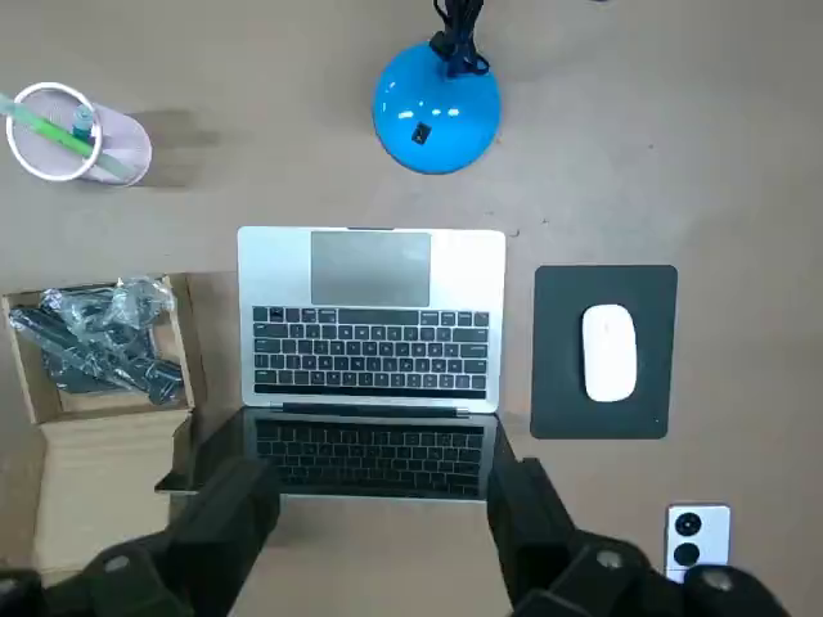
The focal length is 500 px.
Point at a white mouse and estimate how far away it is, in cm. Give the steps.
Position in the image: (608, 354)
Edges: (607, 304), (612, 402)
Span in the image = √((612 - 607)² + (402 - 304)²) = 98 px
Actual span ≈ 11.3 cm
Distance from the camera = focal length · actual span / span in the image = 500 · 11.3 / 98 = 57.7 cm
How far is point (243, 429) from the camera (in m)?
0.526
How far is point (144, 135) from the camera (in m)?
0.553
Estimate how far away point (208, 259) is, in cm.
57.7
